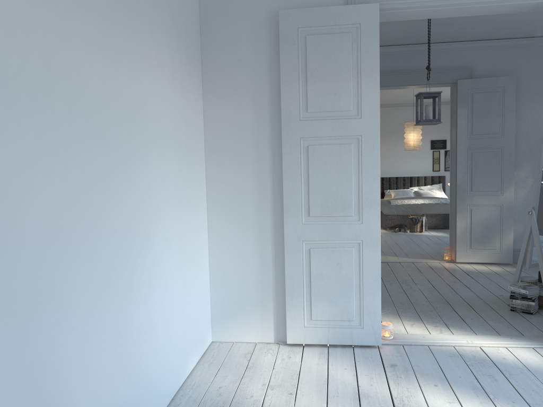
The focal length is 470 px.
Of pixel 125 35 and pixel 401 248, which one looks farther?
pixel 401 248

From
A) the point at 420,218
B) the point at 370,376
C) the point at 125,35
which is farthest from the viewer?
the point at 420,218

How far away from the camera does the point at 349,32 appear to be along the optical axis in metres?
3.14

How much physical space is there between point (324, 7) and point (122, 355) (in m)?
2.49

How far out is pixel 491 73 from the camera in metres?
5.94

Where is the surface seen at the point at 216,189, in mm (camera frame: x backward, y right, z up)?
(-3420, -399, 161)

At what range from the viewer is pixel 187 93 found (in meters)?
3.02

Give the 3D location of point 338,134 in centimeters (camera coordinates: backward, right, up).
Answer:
(-321, 45, 53)

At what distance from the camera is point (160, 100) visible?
2.54 m

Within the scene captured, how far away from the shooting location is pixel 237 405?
2.55 metres

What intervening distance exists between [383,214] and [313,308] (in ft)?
22.9

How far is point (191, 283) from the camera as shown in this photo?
9.98ft

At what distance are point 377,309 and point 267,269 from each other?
83 cm

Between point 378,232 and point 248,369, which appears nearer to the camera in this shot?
point 248,369

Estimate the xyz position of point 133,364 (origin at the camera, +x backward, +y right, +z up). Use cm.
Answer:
(-214, -63, -69)

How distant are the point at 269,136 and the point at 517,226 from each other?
4253 millimetres

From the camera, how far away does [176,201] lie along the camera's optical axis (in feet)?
9.11

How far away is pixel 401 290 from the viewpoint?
16.0 ft

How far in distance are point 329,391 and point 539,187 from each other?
8.67ft

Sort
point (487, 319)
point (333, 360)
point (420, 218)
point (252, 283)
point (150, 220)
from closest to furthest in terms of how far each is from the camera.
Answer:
point (150, 220), point (333, 360), point (252, 283), point (487, 319), point (420, 218)

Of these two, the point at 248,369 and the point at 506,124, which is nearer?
the point at 248,369

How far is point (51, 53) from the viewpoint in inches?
60.7

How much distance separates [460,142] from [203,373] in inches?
179
